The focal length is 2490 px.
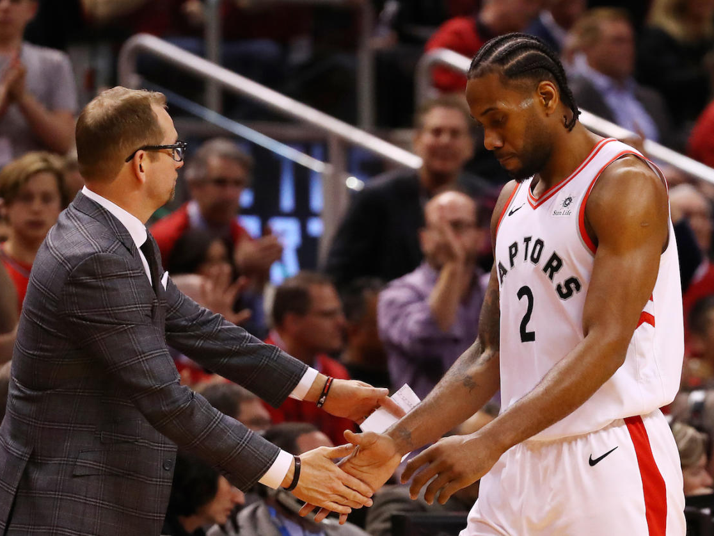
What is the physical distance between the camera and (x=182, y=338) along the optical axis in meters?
8.15

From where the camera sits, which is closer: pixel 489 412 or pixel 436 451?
pixel 436 451

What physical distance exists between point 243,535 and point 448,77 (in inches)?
305

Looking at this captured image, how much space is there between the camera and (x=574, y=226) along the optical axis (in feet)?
23.9

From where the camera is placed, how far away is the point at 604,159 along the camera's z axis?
738cm

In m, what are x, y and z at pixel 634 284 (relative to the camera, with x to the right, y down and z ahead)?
(0.78, 0.04, 7.00)

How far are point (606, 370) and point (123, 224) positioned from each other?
1.45 meters

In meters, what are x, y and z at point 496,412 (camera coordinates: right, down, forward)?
(0.69, 0.71, 12.29)

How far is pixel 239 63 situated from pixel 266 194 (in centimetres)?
245

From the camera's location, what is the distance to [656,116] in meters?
19.1

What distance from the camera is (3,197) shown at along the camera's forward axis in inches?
490

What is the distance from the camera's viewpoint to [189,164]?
15.2 meters

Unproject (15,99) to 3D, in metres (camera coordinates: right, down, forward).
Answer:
(-1.86, -0.91, 13.53)

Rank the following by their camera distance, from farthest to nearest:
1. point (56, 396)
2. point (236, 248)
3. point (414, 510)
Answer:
point (236, 248) → point (414, 510) → point (56, 396)

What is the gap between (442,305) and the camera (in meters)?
13.1

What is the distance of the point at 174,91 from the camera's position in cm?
1664

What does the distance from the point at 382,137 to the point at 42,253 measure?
11.4 metres

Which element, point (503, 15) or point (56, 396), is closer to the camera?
point (56, 396)

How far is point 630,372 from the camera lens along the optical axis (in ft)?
23.7

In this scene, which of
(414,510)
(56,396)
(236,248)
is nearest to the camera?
(56,396)

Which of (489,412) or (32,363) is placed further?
(489,412)

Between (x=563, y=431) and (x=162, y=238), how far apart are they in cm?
671

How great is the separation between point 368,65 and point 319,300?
5.25m
